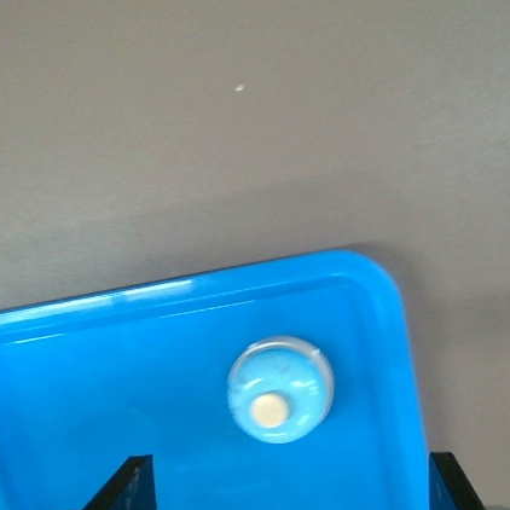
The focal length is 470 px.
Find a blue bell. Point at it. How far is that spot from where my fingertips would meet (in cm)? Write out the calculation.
Where the fingertips would meet: at (291, 462), depth ~ 16.4 cm
Blue bell: at (279, 389), depth ~ 26.3 cm
Ahead = object depth - fingertip depth = 26.3 - 16.4 = 9.9 cm
Right of the fingertips ~ -1.3 cm
Down from the fingertips ~ -0.5 cm
Distance = sqrt(ahead**2 + right**2 + down**2) = sqrt(9.9**2 + (-1.3)**2 + (-0.5)**2) = 10.0 cm
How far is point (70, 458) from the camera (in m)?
0.328
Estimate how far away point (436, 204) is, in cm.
27.5
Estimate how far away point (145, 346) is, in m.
0.307
